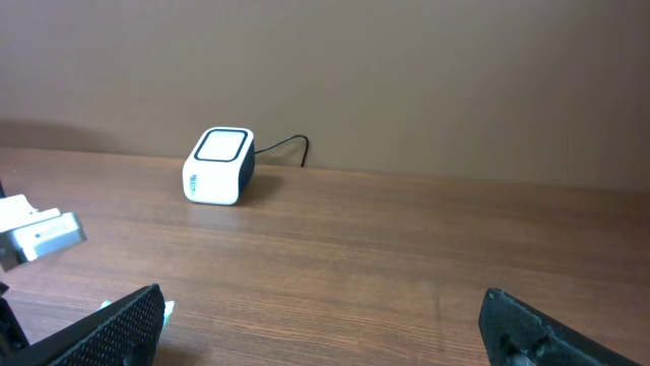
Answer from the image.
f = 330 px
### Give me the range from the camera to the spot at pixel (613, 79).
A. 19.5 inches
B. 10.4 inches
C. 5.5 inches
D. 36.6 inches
A

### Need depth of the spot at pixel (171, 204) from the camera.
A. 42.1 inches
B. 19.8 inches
B

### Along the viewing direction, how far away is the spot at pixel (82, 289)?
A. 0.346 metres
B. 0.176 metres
A

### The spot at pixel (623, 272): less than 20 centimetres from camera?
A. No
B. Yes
A

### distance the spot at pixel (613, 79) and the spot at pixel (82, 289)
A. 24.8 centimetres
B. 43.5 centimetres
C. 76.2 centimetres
C

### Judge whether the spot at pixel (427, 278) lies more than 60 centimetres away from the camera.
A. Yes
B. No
B

